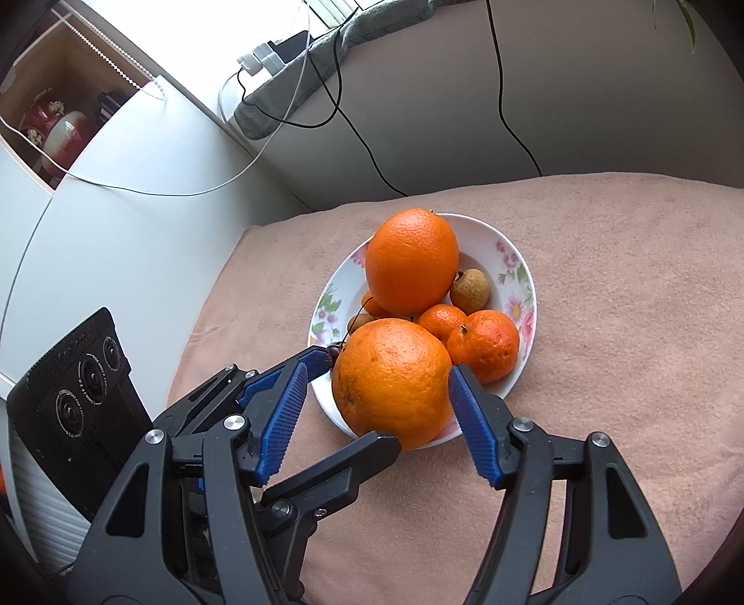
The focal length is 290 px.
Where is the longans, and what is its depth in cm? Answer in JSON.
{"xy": [471, 291], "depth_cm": 17.8}
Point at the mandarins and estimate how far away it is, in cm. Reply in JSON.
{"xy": [486, 345], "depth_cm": 12.9}
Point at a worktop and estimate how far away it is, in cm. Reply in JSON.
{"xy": [605, 326], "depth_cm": 13.8}
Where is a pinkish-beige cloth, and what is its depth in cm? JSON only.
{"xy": [605, 279], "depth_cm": 15.0}
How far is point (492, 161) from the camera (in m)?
0.351
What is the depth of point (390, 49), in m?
0.250
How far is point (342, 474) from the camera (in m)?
0.083
